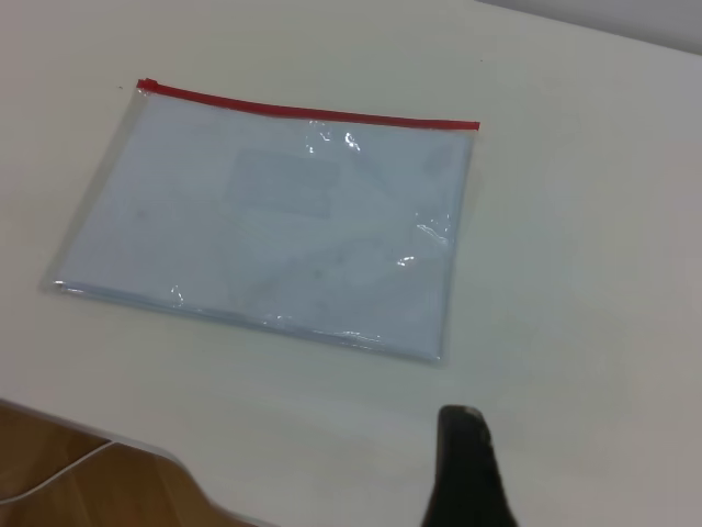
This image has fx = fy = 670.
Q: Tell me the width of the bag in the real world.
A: 31.5 centimetres.
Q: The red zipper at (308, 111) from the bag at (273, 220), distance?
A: 12.8 centimetres.
